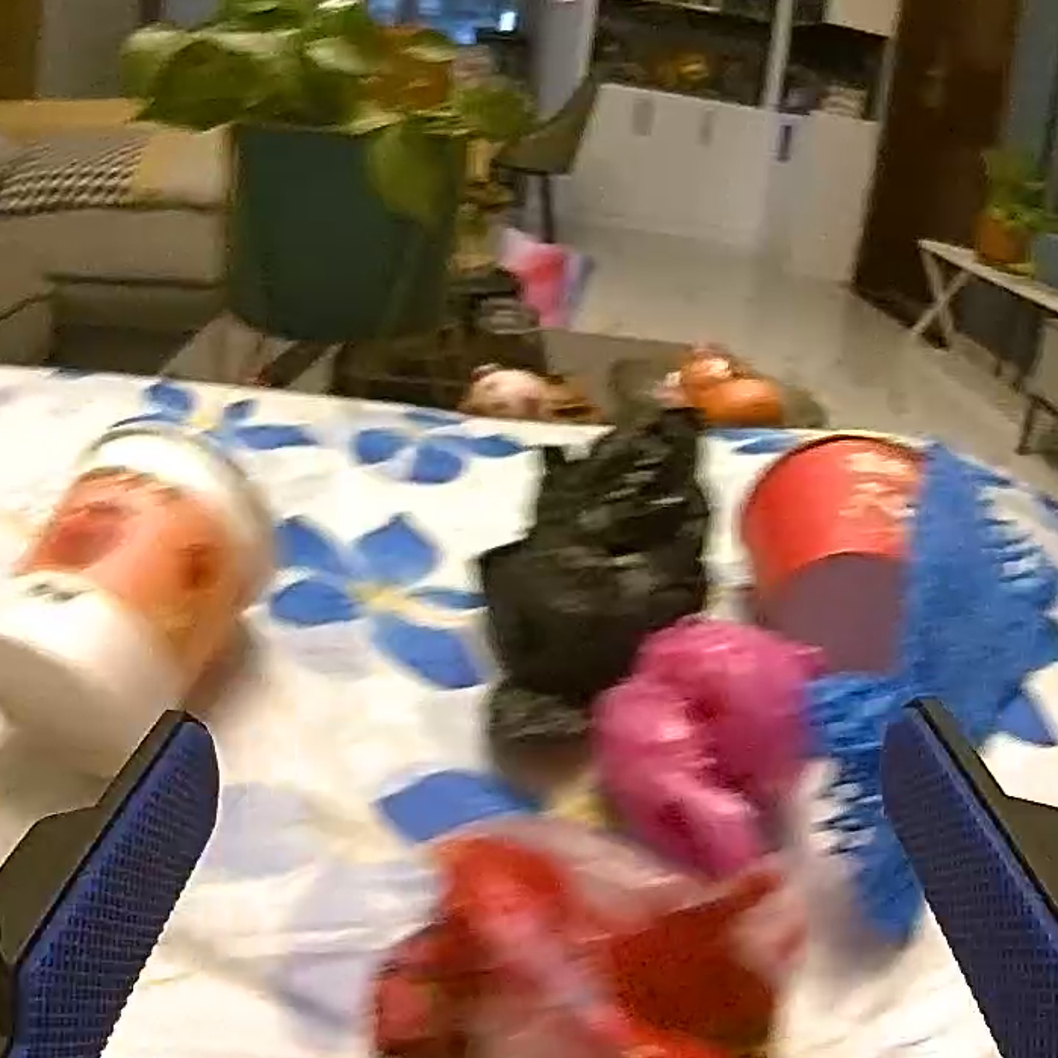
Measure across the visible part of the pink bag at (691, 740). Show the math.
Physical size ≈ 5.5 cm
Edge pixels: (594, 713), (802, 772)
Apparent size = √((802 − 594)² + (772 − 713)²) = 216 px
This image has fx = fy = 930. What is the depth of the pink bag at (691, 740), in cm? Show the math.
Depth = focal length × physical size ÷ apparent size = 930 × 5.5 ÷ 216 = 23.7 cm
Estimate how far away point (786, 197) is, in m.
4.395
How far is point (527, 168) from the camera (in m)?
3.378
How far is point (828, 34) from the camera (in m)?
4.106
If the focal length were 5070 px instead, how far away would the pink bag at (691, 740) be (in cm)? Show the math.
Depth = focal length × physical size ÷ apparent size = 5070 × 5.5 ÷ 216 = 129.1 cm
